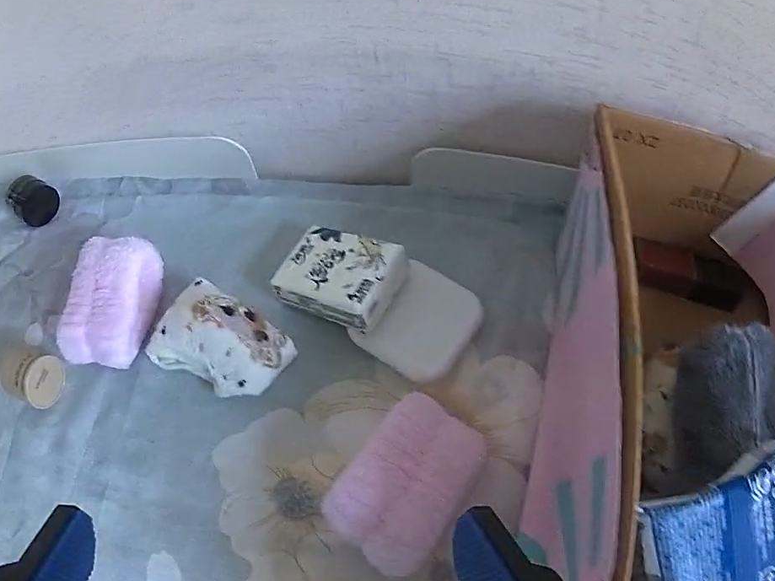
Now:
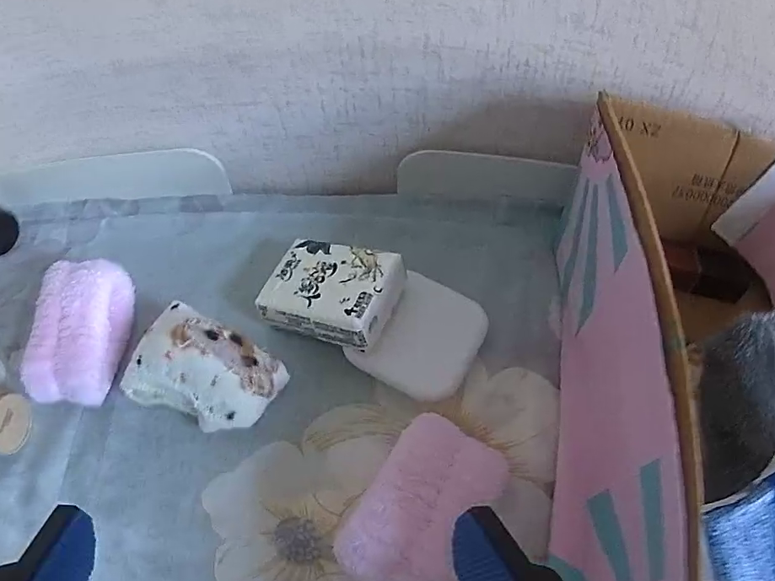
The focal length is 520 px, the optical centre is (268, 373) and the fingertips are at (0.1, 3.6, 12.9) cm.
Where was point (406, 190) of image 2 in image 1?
[419, 184]
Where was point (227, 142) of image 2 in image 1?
[252, 132]
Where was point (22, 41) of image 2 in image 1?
[55, 36]
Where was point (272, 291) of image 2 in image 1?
[286, 273]
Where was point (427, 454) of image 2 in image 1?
[411, 429]
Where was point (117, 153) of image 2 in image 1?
[150, 137]
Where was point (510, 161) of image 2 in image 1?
[518, 162]
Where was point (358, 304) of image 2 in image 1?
[360, 290]
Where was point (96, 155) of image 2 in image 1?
[131, 138]
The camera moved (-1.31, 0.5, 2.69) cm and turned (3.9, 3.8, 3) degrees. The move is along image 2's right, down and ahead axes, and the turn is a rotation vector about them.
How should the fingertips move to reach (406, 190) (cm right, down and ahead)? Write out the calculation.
Match in image 1: (419, 184)
Lens distortion: noticeable, but triangulation still works here
Without the rotation = (419, 184) rotated by (-3.9, -3.8, -3) degrees = (371, 219)
Shift in x = 371 - 406 = -35 px
Pixels from centre = 371 - 268 = 103 px
Depth = (focal length × move right - pixels from centre × move ahead) / shift = (520 × (-1.31) - 103 × 2.69) / (-35) = (-681.2 - 277.07) / (-35) = -958.27 / (-35) = 27.4 cm
Right of the camera ≈ 7.8 cm
Down from the camera ≈ -10.3 cm
Offset = (right, down, depth) - fingertips = (7.8, -10.3, 27.4) - (0.1, 3.6, 12.9) = (7.7, -13.9, 14.5) cm
Is that point where the fingertips would close? no
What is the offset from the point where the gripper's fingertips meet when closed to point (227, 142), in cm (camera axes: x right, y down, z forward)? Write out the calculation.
Match in image 1: (252, 132)
Lens distortion: too large to triangulate
Estimated depth ≈ 27.1 cm
Right of the camera ≈ -2.3 cm
Down from the camera ≈ -13.0 cm
Offset = (right, down, depth) - fingertips = (-2.3, -13.0, 27.1) - (0.1, 3.6, 12.9) = (-2.4, -16.6, 14.2) cm
Is that point where the fingertips would close? no
